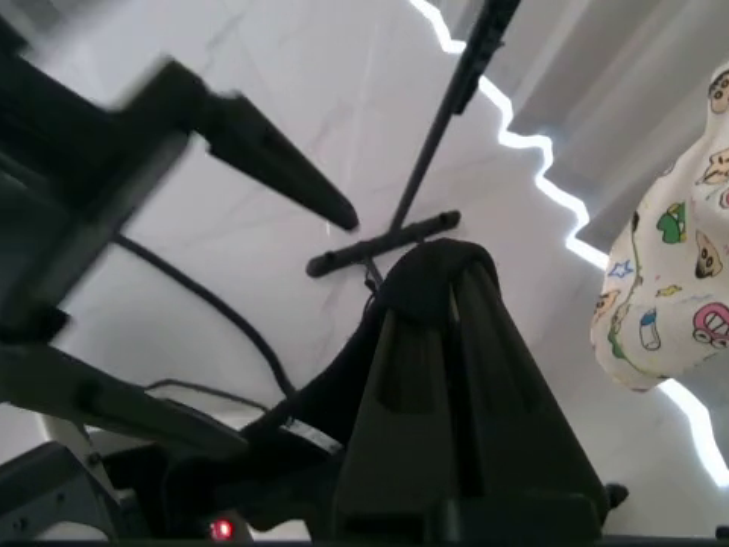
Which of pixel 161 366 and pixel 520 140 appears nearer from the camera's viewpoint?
pixel 161 366

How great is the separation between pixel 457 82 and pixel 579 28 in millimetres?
553

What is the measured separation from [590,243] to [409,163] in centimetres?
50.1

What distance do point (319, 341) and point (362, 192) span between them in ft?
1.27

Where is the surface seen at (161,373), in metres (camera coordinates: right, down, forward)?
(-0.390, 0.191, 0.965)

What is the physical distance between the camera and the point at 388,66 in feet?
4.48

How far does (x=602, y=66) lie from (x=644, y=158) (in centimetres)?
24.3

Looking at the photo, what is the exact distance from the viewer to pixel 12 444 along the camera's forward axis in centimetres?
42.4

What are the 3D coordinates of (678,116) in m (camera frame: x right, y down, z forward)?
(0.635, -0.319, 0.940)

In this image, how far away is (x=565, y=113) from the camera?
1.22m

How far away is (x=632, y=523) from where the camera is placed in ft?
3.20

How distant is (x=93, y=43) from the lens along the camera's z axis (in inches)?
49.71

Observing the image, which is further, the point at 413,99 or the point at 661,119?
the point at 413,99

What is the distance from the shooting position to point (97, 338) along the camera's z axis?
98.3cm

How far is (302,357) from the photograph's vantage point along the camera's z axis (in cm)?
101.8

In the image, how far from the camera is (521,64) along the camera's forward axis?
124.5 centimetres

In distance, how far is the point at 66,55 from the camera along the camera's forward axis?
4.054 feet

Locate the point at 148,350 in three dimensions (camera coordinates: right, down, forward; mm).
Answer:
(-422, 149, 981)

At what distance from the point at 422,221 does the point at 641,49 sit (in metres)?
0.59

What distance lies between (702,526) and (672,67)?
0.96 meters

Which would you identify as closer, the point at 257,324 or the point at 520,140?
the point at 257,324
